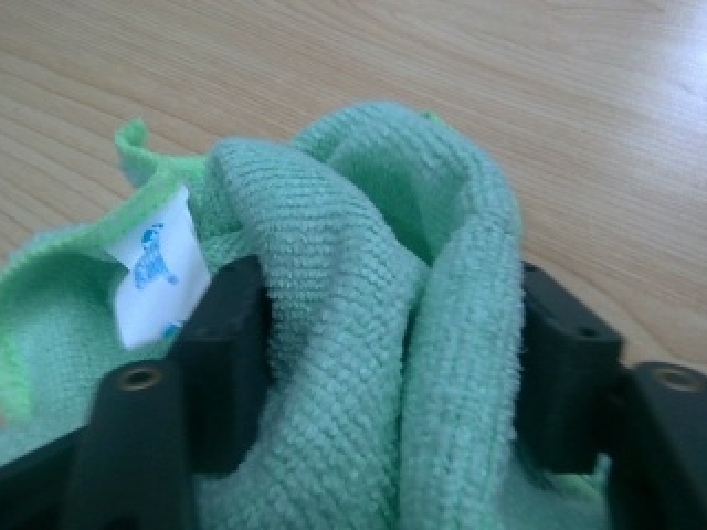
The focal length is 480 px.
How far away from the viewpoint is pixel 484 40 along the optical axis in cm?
19.8

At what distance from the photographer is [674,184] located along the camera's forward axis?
149 millimetres

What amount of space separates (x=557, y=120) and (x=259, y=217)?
12.2 cm

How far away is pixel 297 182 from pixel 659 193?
4.54 inches

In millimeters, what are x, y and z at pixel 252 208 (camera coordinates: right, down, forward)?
(-21, -12, 97)

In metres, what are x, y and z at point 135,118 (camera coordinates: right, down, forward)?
(-0.083, -0.056, 0.179)

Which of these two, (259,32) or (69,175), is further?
(259,32)

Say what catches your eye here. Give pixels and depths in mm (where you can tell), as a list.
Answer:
- cloth [365, 274]: 81 mm
- white label [157, 270]

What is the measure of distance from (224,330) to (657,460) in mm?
59

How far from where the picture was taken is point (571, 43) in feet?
0.638

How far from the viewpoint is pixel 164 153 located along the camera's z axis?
16.7cm

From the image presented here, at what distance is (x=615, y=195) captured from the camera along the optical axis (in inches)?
5.81

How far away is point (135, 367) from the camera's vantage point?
0.068m

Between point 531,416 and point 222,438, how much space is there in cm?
4.9

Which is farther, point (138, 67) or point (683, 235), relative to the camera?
point (138, 67)

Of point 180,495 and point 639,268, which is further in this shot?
point 639,268

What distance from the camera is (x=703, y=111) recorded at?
168 mm

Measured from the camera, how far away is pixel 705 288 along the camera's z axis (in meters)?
0.128
